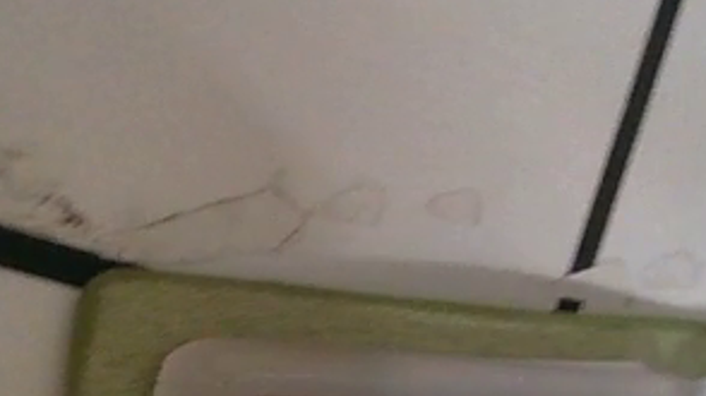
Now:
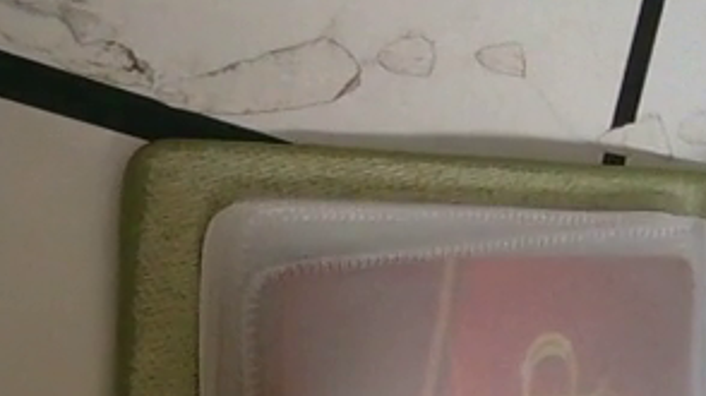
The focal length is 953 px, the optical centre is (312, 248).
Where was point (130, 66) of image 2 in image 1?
[67, 218]
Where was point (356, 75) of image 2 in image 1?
[300, 224]
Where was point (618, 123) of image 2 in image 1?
[576, 268]
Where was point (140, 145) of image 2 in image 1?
[72, 295]
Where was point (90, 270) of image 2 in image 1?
out of view
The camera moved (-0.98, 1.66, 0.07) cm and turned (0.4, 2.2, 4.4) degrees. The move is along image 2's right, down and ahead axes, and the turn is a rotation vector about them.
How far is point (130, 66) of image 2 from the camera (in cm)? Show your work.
Same point in image 1: (67, 218)
Lens distortion: small
With the camera's turn undone = (67, 218) rotated by (-0.4, -2.2, -4.4) degrees = (26, 245)
Shift in y = 245 − 66 = 179 px
Pixels from centre = 245 − 248 = -3 px
Depth = (focal length × move down − pixels from centre × move ahead) / shift = (953 × 1.66 − (-3) × 0.07) / 179 = (1581.98 − (-0.21)) / 179 = 1582.19 / 179 = 8.8 cm
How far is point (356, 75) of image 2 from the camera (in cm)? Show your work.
Same point in image 1: (300, 224)
Lens distortion: small
With the camera's turn undone = (300, 224) rotated by (-0.4, -2.2, -4.4) degrees = (262, 233)
Shift in y = 233 − 75 = 158 px
Pixels from centre = 233 − 248 = -15 px
Depth = (focal length × move down − pixels from centre × move ahead) / shift = (953 × 1.66 − (-15) × 0.07) / 158 = (1581.98 − (-1.05)) / 158 = 1583.03 / 158 = 10.0 cm
